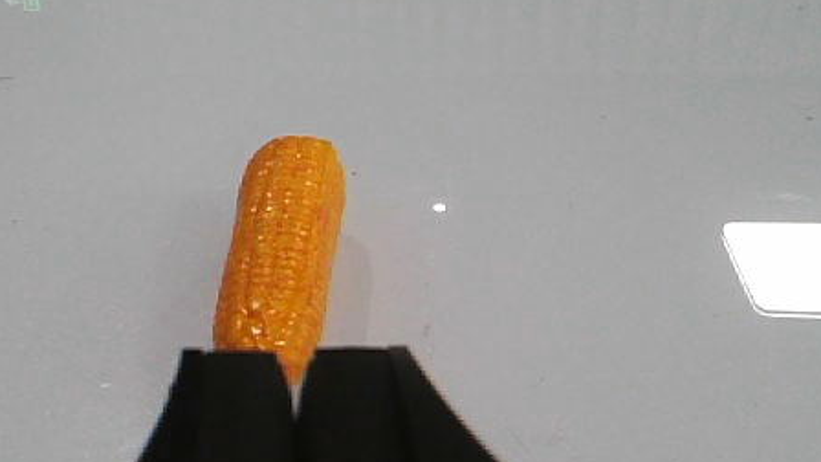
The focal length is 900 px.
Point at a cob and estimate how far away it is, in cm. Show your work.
Pixel: (283, 239)
Opposite edges: (230, 249), (335, 268)
Apparent size = √((335 - 230)² + (268 - 249)²) = 107 px
True size ≈ 4.0 cm
Distance = focal length · true size / apparent size = 900 · 4.0 / 107 = 33.6 cm
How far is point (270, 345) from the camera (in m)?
0.300
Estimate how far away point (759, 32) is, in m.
0.538
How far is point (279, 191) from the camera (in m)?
0.354
